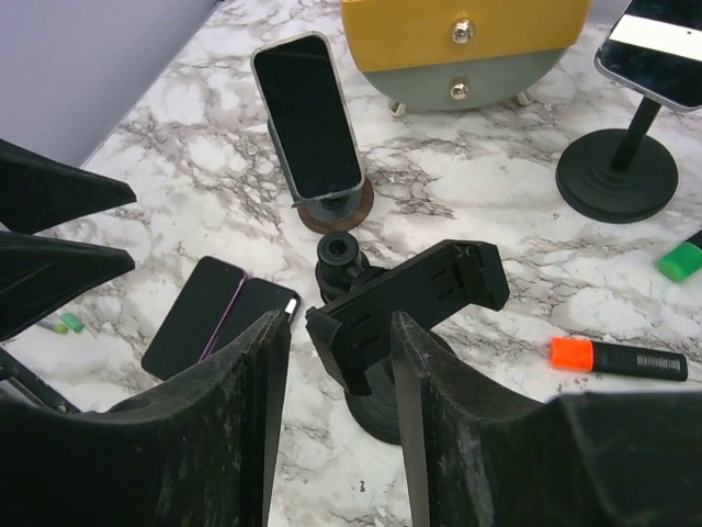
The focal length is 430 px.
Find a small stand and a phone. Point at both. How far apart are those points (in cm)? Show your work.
Small stand: at (615, 175), depth ~ 43.1 cm
Phone: at (187, 335), depth ~ 47.6 cm
Offset across the image ~ 48.2 cm
Depth offset = 47.6 - 43.1 = 4.5 cm
Distance = sqrt(offset across the image**2 + depth offset**2) = sqrt(48.2**2 + 4.5**2) = 48.4 cm
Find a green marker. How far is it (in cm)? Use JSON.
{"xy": [681, 262], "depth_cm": 38.7}
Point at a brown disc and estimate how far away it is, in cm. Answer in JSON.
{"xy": [354, 220], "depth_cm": 49.5}
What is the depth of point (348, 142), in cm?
42.0
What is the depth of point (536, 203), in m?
0.459
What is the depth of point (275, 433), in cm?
12.4
